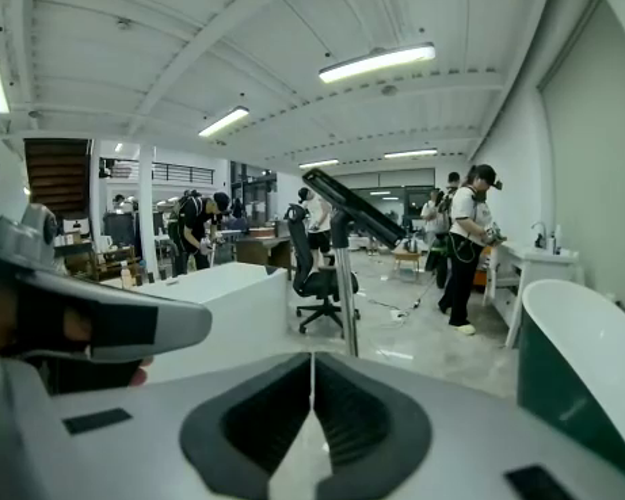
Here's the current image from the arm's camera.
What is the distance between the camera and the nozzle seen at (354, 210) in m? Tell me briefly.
Looks like 0.4 m.
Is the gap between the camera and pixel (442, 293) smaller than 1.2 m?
no
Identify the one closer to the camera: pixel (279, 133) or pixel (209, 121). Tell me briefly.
I'd say pixel (209, 121).
